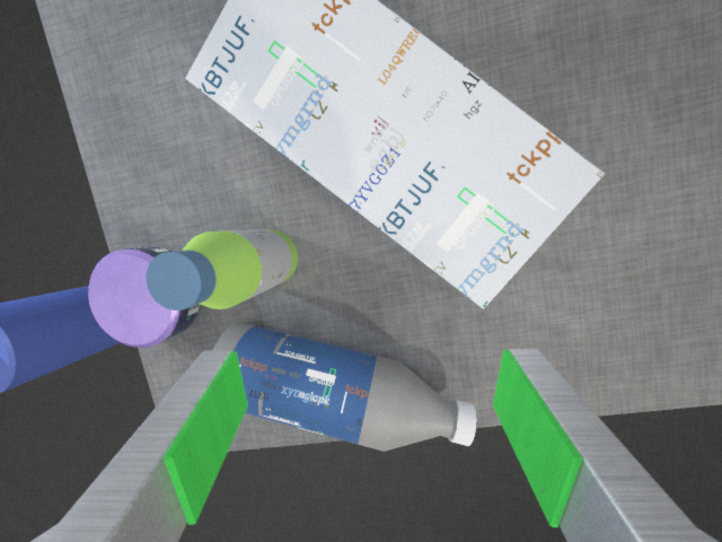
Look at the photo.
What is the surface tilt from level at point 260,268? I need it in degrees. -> 90°
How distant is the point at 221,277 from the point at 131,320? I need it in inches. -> 5.9 inches
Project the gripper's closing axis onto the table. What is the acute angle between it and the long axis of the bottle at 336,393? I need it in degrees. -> 12°
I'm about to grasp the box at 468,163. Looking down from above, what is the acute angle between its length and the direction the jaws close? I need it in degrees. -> 38°
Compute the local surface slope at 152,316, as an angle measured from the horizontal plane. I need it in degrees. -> 0°
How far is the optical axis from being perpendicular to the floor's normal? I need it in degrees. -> 79°
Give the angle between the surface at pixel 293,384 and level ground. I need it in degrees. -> 25°
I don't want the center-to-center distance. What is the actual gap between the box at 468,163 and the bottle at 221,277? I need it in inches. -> 2.3 inches
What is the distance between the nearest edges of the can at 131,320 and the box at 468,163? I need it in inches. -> 5.2 inches
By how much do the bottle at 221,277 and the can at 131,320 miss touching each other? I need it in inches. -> 1.9 inches
